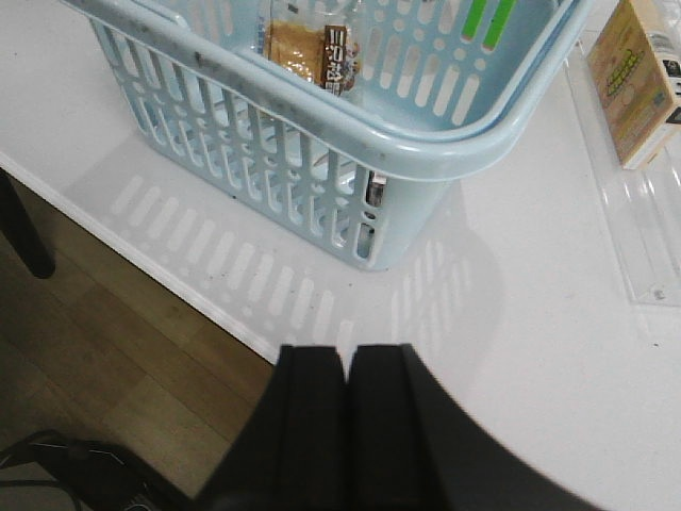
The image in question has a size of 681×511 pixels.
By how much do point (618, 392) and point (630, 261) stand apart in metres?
0.12

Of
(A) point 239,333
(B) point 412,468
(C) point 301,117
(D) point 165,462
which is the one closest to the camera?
(B) point 412,468

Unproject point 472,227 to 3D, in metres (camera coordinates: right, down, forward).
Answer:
(0.117, -0.014, 0.453)

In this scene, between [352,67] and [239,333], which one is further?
[352,67]

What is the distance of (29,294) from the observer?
117.2cm

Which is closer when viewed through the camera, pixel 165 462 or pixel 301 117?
pixel 301 117

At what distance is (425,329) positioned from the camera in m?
0.40

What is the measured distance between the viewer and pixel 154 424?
1.05m

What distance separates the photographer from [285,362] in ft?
0.35

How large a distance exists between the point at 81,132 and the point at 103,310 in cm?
80.0

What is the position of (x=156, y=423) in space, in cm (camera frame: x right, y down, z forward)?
(-36.0, 36.0, 105.5)

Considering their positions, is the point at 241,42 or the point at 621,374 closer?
the point at 621,374

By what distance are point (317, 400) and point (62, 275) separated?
50.09 inches

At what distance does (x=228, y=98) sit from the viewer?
0.32 meters

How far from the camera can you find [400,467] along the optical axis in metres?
0.08

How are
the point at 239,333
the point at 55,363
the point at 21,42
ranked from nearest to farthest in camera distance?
the point at 239,333 < the point at 21,42 < the point at 55,363

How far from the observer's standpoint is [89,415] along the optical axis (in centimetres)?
105.0

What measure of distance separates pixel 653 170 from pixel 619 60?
4.39 inches

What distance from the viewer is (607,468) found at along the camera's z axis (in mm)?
358

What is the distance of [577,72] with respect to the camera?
1.863 ft

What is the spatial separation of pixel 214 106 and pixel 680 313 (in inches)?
15.55

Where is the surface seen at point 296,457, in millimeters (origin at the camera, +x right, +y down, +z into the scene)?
(-6, 31, 77)

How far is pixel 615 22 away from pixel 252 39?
0.36 meters
